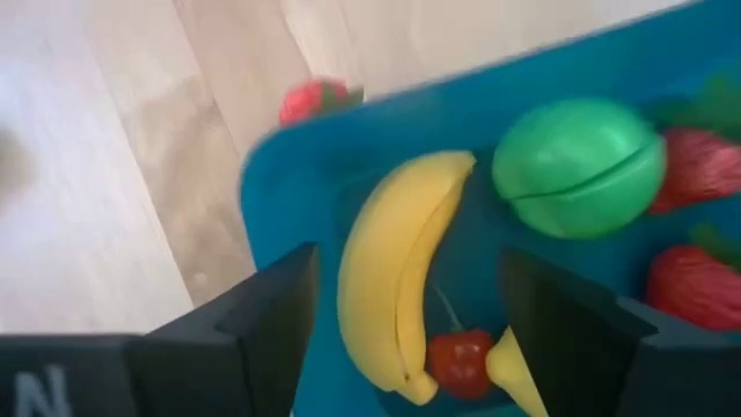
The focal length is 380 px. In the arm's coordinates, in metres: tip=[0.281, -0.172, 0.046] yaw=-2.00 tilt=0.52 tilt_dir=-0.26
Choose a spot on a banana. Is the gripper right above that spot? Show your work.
Banana: pixel (410, 206)
Going straight down, the gripper lands at: (405, 268)
Error right in the picture ≈ 0.002 m
Error up in the picture ≈ 0.021 m
Picture right, in the arm's axes = (cos(yaw), sin(yaw)) = (cos(-2.00), sin(-2.00)) = (-0.416, -0.909)
Picture up, in the arm's axes = (-sin(yaw), cos(yaw)) = (0.909, -0.416)
Move = error right · picture right + error up · picture up = 0.002 · (-0.416, -0.909) + 0.021 · (0.909, -0.416) = (0.018, -0.011) m
New position = tip + move = (0.281, -0.172) + (0.018, -0.011) = (0.299, -0.183) m
Distance to move = √(0.018² + (-0.011)²) = 0.021 m
Lined up (within 0.02 m)? 0.021 ≥ 0.02, so no
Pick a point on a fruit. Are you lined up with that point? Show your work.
Fruit: pixel (577, 167)
Going straight down, the gripper lands at: (405, 268)
Error right in the picture ≈ 0.055 m
Error up in the picture ≈ 0.032 m
Picture right, in the arm's axes = (cos(yaw), sin(yaw)) = (cos(-2.00), sin(-2.00)) = (-0.416, -0.909)
Picture up, in the arm's axes = (-sin(yaw), cos(yaw)) = (0.909, -0.416)
Move = error right · picture right + error up · picture up = 0.055 · (-0.416, -0.909) + 0.032 · (0.909, -0.416) = (0.006, -0.063) m
New position = tip + move = (0.281, -0.172) + (0.006, -0.063) = (0.287, -0.235) m
Distance to move = √(0.006² + (-0.063)²) = 0.063 m
Lined up (within 0.02 m)? 0.063 ≥ 0.02, so no
